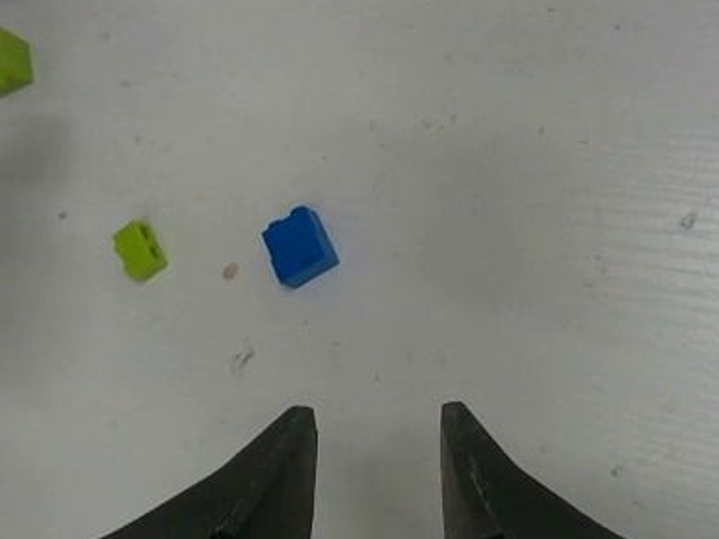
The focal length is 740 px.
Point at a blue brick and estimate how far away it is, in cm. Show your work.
Location: (301, 253)
Edges: (284, 220), (313, 278)
Apparent span = sqrt((313 - 284)^2 + (278 - 220)^2) = 65 px
True span ≈ 1.9 cm
Depth = focal length * true span / apparent span = 740 * 1.9 / 65 = 21.6 cm
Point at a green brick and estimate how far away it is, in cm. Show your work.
Location: (4, 73)
Edges: (0, 96), (11, 34)
Apparent span = sqrt((11 - 0)^2 + (96 - 34)^2) = 63 px
True span ≈ 2.2 cm
Depth = focal length * true span / apparent span = 740 * 2.2 / 63 = 25.8 cm
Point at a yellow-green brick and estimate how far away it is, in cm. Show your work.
Location: (136, 246)
Edges: (126, 226), (151, 276)
Apparent span = sqrt((151 - 126)^2 + (276 - 226)^2) = 56 px
True span ≈ 1.8 cm
Depth = focal length * true span / apparent span = 740 * 1.8 / 56 = 23.8 cm
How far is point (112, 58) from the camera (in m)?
0.246
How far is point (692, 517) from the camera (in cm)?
17.3
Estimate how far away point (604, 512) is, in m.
0.180
